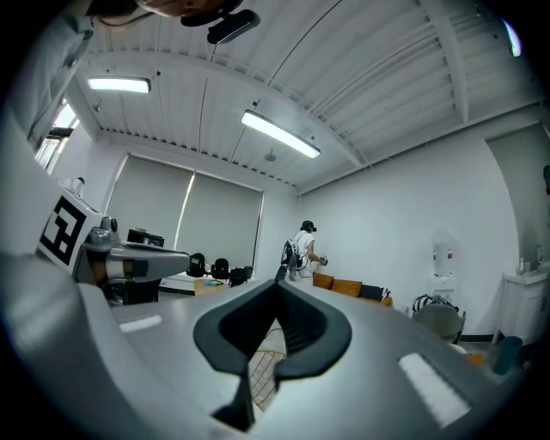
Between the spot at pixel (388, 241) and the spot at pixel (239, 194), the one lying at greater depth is the spot at pixel (239, 194).
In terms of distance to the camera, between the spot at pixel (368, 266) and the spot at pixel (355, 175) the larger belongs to the spot at pixel (355, 175).
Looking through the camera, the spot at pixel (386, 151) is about 165 centimeters away.
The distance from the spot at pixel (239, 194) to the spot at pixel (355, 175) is 266 centimeters.
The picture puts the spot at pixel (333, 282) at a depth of 208 centimeters.
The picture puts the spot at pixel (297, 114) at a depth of 136 centimeters.
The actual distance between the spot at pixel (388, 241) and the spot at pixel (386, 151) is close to 147 centimeters.
